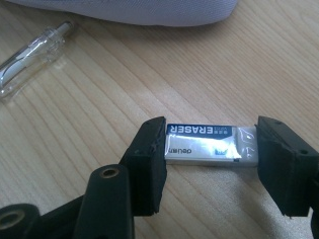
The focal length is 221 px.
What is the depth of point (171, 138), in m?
0.088
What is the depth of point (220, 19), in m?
0.129
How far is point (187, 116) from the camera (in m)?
0.119
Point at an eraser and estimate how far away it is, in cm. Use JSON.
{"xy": [211, 145], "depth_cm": 8.6}
